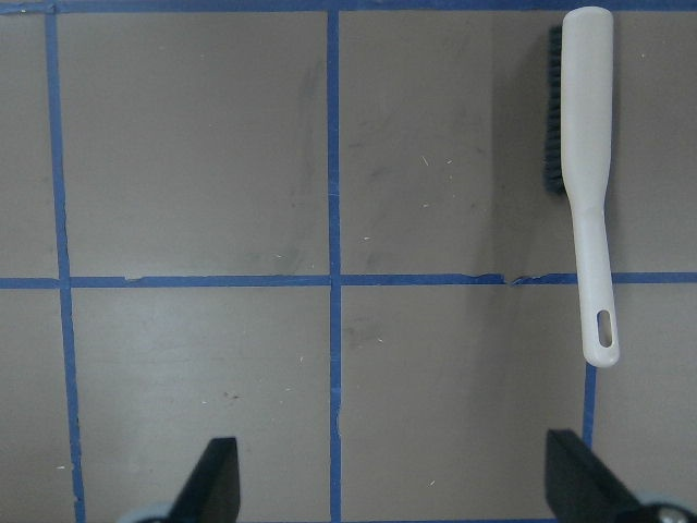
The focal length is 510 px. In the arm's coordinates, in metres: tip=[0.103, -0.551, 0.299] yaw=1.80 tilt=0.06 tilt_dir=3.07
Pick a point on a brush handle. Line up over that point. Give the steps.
Brush handle: pixel (586, 29)
Spot straight below the gripper: (361, 311)
Error right in the image ≈ 0.175 m
Error up in the image ≈ 0.221 m
Image right, in the arm's axes = (cos(yaw), sin(yaw)) = (cos(1.80), sin(1.80)) = (-0.227, 0.974)
Image up, in the arm's axes = (-sin(yaw), cos(yaw)) = (-0.974, -0.227)
Move = error right × image right + error up × image up = 0.175 × (-0.227, 0.974) + 0.221 × (-0.974, -0.227) = (-0.255, 0.120) m
Goal = tip + move = (0.103, -0.551) + (-0.255, 0.120) = (-0.152, -0.431) m
Length of the move = √((-0.255)² + 0.120²) = 0.282 m
Lined up before the move (within 0.02 m)? 0.282 ≥ 0.02, so no
